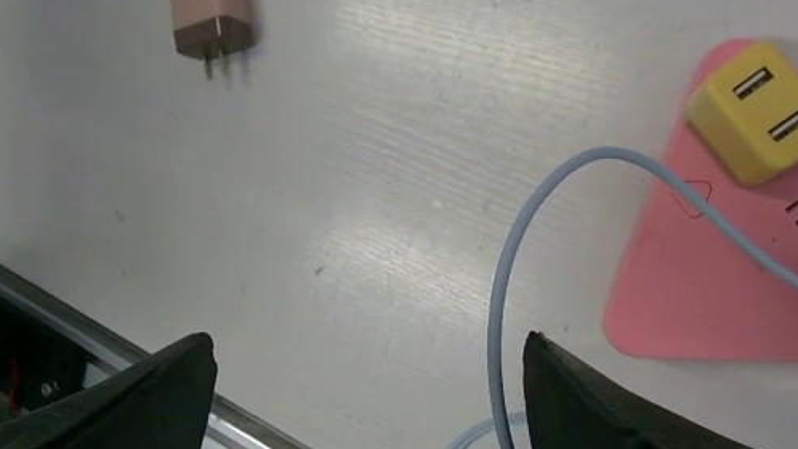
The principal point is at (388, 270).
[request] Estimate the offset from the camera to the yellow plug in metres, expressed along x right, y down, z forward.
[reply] [0.121, -0.053, 0.205]
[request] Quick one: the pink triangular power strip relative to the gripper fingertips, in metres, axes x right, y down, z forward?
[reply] [0.128, -0.007, 0.105]
